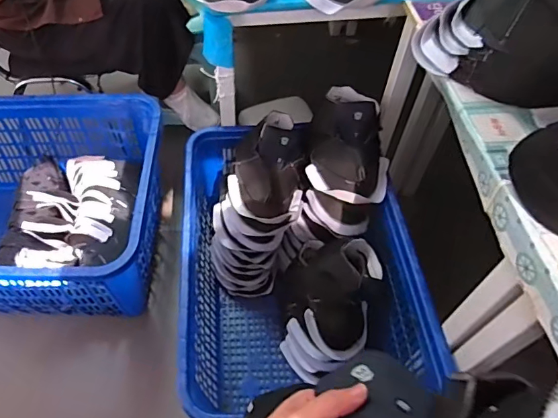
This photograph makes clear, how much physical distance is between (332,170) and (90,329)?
0.813m

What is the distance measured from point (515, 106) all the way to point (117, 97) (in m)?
1.012

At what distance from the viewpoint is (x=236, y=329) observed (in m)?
1.286

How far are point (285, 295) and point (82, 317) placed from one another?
584mm

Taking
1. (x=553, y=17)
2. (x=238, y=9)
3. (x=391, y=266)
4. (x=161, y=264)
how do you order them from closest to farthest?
1. (x=553, y=17)
2. (x=238, y=9)
3. (x=391, y=266)
4. (x=161, y=264)

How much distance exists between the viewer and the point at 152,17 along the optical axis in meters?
1.176

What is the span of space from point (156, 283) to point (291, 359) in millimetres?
454

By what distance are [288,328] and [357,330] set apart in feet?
0.592

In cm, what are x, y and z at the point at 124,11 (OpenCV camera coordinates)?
(-43.5, -55.5, 112.9)

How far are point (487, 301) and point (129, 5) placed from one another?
1.075 meters

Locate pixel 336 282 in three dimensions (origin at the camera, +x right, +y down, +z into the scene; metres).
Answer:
(0.123, 0.171, 1.108)

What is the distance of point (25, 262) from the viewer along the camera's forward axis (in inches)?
45.80

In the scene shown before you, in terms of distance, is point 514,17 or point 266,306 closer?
point 514,17

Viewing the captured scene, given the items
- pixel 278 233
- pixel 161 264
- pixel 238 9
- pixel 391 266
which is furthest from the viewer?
pixel 161 264

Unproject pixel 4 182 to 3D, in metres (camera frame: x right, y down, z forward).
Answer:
(-1.012, -0.092, 1.461)

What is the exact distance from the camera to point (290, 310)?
1.222m

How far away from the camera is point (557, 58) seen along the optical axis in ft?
2.230

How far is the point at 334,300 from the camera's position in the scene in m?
1.125

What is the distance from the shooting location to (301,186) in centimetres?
117.7

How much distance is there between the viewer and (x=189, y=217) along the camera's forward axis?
1042mm

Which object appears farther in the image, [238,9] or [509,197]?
[238,9]

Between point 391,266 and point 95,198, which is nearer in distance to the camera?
point 391,266

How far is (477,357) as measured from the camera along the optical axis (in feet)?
2.749
